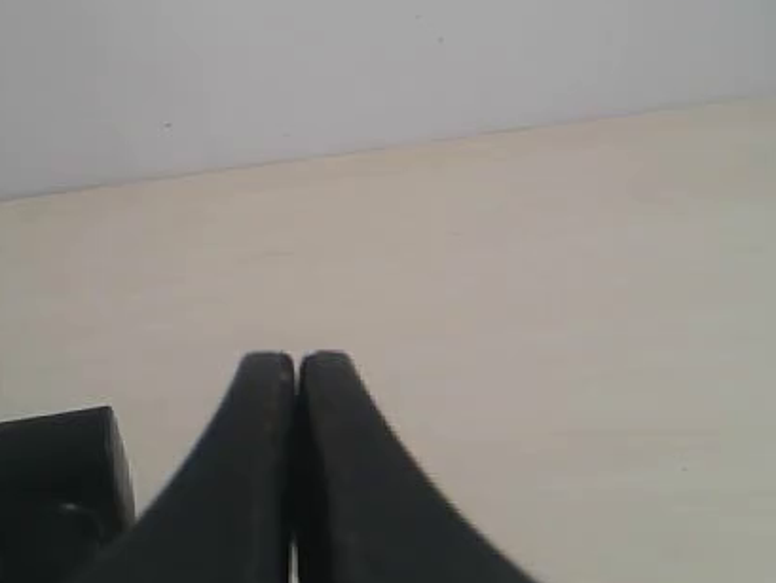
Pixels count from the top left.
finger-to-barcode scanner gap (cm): 28.0
